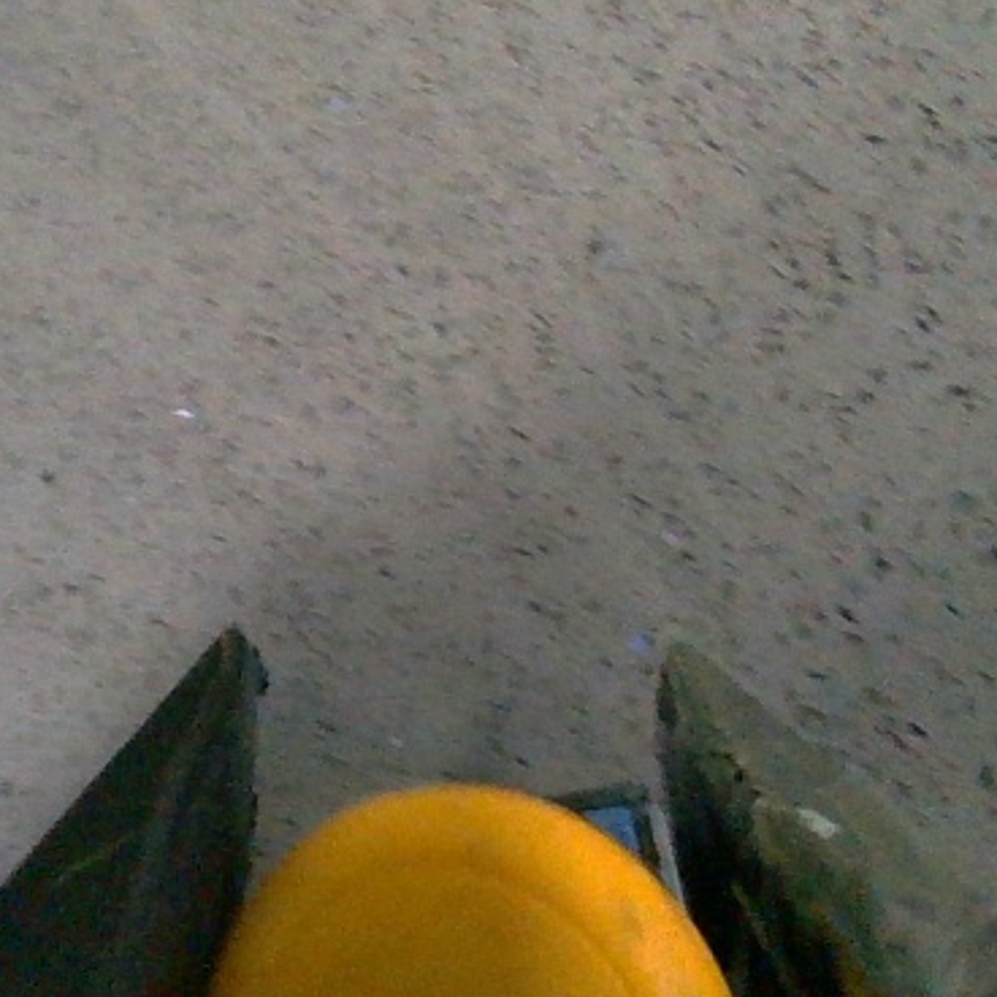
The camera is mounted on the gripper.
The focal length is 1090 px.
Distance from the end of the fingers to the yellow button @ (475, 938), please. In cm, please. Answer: 3.6
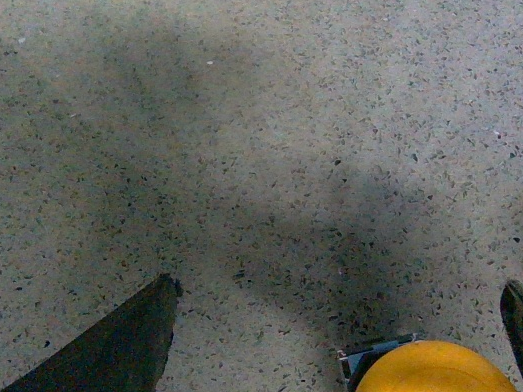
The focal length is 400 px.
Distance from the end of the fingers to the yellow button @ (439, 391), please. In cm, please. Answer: 3.3
